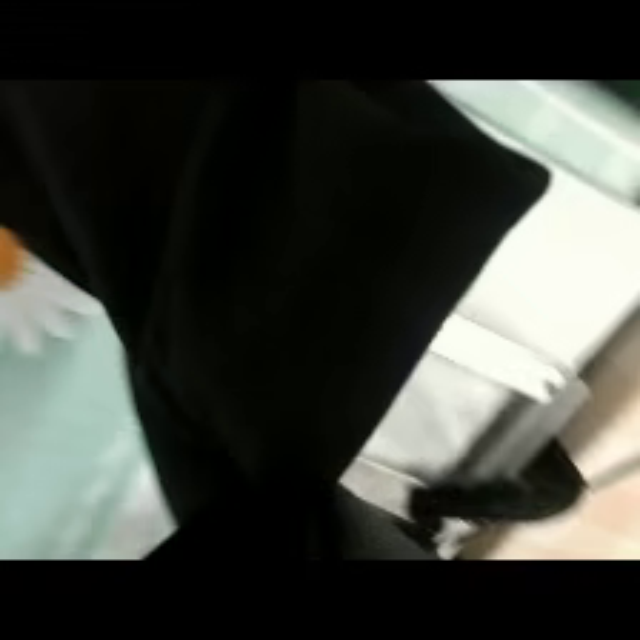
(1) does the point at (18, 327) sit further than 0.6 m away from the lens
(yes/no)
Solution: No.
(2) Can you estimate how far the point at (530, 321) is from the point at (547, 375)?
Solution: approx 0.040 m
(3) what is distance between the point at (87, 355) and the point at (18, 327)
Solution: 0.044 m
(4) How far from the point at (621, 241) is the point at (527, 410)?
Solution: About 0.120 m apart.
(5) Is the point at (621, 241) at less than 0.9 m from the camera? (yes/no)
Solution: Yes.
